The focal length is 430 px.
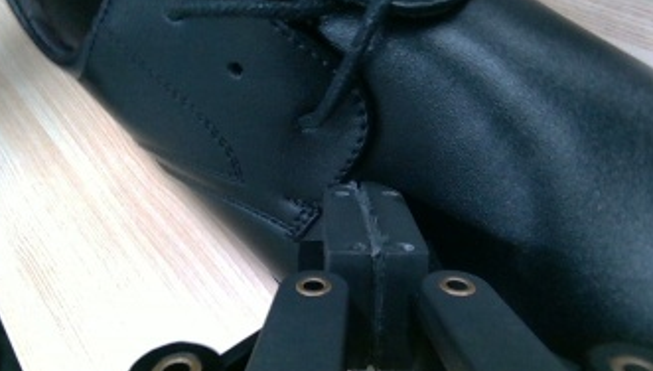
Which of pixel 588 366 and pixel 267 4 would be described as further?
pixel 267 4

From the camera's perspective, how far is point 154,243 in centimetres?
19.3

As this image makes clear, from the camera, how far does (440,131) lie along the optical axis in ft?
0.305

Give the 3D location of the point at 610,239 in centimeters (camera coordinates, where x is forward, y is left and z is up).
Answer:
(8.1, -5.4, -1.0)

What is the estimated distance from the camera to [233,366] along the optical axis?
0.203ft

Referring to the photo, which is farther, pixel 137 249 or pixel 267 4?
pixel 137 249

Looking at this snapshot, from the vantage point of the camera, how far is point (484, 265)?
3.66 inches

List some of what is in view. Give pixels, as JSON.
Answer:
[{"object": "laces", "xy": [358, 50]}]

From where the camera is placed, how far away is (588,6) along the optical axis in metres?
0.150

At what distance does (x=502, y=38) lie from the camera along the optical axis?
0.089 meters

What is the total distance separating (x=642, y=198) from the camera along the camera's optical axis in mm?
81

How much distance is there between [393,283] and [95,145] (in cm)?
21.2

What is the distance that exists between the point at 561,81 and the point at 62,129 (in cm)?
26.0

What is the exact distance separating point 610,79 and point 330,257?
0.067 metres

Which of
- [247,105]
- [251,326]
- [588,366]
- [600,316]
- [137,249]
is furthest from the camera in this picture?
[137,249]

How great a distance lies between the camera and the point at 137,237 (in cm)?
19.9

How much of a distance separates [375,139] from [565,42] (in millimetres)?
44

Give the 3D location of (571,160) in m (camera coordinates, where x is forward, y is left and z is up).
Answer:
(0.085, -0.048, 0.005)
